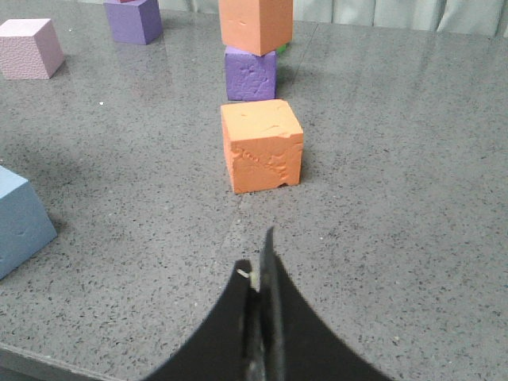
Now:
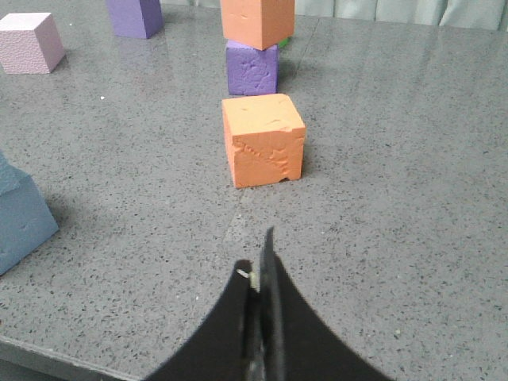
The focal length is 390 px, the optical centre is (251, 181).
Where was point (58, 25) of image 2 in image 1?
[57, 31]
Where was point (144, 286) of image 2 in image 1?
[143, 293]
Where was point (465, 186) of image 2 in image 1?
[463, 191]
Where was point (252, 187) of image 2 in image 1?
[251, 193]
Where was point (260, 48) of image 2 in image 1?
[259, 53]
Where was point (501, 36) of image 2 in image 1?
[498, 41]
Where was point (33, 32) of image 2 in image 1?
[33, 38]
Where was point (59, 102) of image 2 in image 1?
[58, 108]
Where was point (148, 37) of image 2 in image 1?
[147, 43]
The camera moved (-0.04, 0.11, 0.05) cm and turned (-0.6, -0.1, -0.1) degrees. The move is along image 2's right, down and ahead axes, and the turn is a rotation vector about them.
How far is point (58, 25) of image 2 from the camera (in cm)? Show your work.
Match in image 1: (57, 31)
Lens distortion: small
With the camera's turn undone = (57, 31) rotated by (0.6, 0.1, 0.1) degrees = (57, 26)
Shift in x = 57 - 58 = -1 px, too small to triangulate
Depth by eye ~ 66.7 cm
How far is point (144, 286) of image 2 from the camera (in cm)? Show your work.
Match in image 1: (143, 293)
Lens distortion: small
With the camera's turn undone = (143, 293) rotated by (0.6, 0.1, 0.1) degrees = (144, 288)
Shift in y = 288 - 286 = 2 px, too small to triangulate
Depth by eye ~ 28.2 cm
